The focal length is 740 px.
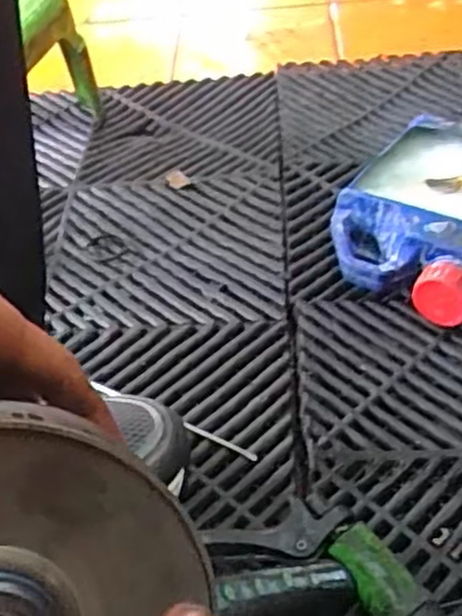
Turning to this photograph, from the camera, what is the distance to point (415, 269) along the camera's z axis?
0.545m

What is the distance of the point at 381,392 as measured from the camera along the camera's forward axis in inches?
20.15

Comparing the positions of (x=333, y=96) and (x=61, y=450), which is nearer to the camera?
(x=61, y=450)

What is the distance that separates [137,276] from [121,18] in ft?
1.840

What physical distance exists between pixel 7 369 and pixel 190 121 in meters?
0.607

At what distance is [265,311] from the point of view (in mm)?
580

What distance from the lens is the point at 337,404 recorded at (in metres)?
0.505

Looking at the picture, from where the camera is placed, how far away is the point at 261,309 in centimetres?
58.2

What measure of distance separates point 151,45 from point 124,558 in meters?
0.932

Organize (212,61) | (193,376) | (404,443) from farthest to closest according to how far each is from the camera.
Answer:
(212,61)
(193,376)
(404,443)

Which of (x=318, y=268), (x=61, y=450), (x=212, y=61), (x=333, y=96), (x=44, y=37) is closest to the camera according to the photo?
(x=61, y=450)

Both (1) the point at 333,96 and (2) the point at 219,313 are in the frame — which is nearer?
(2) the point at 219,313

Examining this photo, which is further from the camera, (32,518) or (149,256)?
(149,256)

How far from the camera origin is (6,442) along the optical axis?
0.207m

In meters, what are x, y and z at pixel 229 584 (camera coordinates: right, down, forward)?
(-0.001, 0.146, 0.384)

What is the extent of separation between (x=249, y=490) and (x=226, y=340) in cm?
13.6

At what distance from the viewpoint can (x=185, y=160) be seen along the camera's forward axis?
747 mm

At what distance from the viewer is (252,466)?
477 mm

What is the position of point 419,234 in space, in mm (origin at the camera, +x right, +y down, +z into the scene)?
(137, -53, 539)

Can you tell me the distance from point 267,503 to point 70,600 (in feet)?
0.816

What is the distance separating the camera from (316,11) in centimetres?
97.0

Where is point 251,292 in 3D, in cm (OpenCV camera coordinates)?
(1.7, -1.2, 60.2)

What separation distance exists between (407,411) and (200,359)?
15.6 centimetres
